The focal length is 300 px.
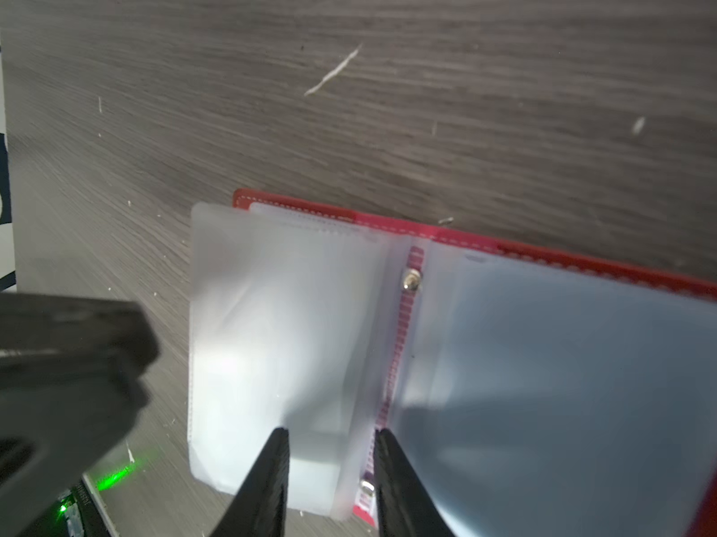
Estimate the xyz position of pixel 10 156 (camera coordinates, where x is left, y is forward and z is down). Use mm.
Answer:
(425, 339, -128)

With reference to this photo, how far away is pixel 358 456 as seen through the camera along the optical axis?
0.098 metres

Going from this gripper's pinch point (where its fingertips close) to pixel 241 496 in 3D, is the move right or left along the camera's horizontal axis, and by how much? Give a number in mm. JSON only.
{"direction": "left", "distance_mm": 21}

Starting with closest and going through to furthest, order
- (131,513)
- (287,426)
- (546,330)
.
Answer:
(546,330) → (287,426) → (131,513)

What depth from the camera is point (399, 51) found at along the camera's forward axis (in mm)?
87

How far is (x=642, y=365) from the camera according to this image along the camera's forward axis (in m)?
0.067

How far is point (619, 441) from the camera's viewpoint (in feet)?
0.228

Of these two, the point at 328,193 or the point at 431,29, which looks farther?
the point at 328,193

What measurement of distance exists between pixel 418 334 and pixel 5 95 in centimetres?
53.4

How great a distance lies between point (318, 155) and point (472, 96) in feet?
0.165

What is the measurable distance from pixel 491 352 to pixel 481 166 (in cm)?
4.5

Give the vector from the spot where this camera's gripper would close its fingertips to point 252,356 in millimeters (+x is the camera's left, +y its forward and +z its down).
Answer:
(30, 4, -24)

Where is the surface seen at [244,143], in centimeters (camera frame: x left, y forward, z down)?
(4.7, 12.1, -4.8)

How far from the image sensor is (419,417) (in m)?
0.091

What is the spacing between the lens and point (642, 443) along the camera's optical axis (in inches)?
2.67

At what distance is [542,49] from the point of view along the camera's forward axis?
7.2cm

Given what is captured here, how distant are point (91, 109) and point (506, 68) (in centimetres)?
25.2

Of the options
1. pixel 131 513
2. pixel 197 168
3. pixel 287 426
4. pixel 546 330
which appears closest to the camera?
pixel 546 330

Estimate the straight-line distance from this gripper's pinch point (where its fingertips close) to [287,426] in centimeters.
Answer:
1.8

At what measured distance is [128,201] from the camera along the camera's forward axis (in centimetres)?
17.8

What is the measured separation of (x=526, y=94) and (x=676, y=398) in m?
0.068

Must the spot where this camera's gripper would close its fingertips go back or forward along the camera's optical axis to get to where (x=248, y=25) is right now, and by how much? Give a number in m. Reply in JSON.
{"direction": "forward", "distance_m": 0.019}

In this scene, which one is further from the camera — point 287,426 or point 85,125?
point 85,125

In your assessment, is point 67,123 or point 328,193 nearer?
point 328,193

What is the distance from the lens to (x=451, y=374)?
0.085 meters

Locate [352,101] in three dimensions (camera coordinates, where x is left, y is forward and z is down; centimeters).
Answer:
(0.3, 9.6, -4.9)

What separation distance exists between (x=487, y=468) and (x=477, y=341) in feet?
0.105
